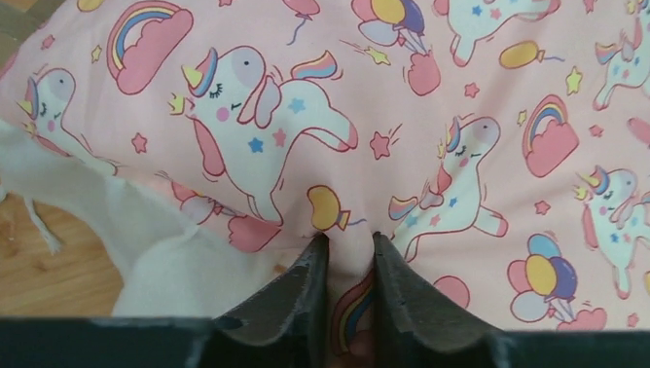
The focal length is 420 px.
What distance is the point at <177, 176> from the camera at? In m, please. 0.141
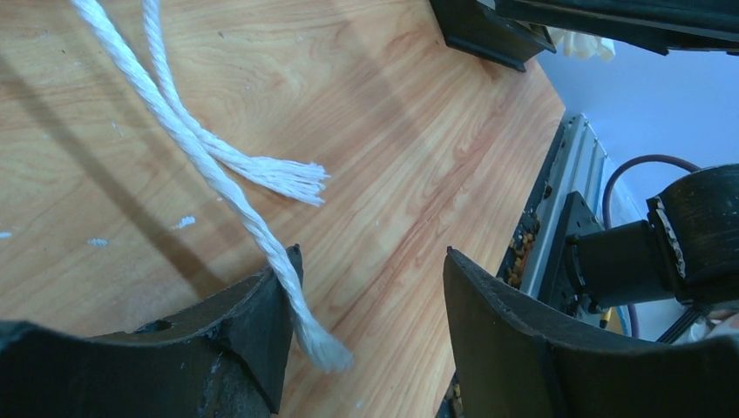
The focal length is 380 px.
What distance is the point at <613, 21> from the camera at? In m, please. 0.114
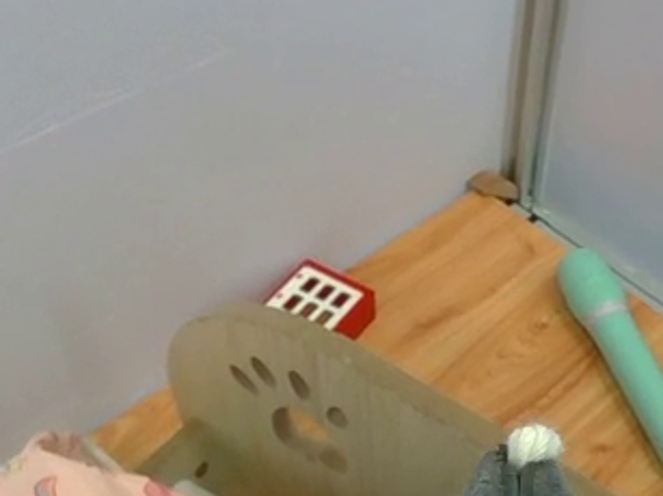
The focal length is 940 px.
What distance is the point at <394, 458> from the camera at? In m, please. 0.414
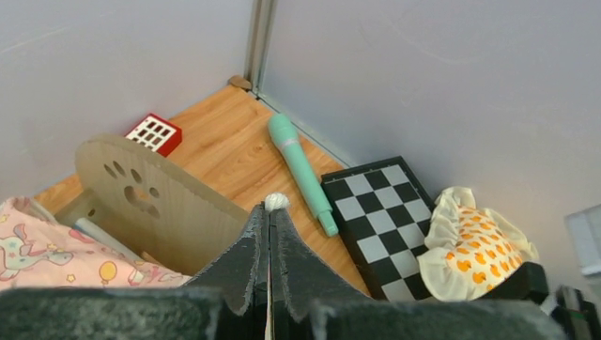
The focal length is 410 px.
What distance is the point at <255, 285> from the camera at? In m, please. 0.079
